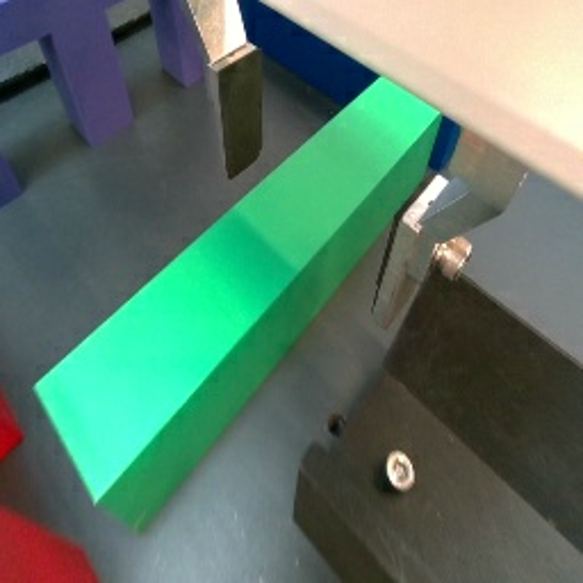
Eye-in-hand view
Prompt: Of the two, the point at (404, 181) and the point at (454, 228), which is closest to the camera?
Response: The point at (454, 228).

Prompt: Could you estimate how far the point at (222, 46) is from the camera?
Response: About 0.126 m.

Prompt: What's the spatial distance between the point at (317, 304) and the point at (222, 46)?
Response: About 0.086 m.

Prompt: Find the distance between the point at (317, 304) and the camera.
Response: About 0.161 m.

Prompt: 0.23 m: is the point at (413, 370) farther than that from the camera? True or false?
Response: False.

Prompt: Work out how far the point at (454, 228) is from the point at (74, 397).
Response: About 0.119 m.

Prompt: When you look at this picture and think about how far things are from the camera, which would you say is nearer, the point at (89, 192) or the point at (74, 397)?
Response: The point at (74, 397).

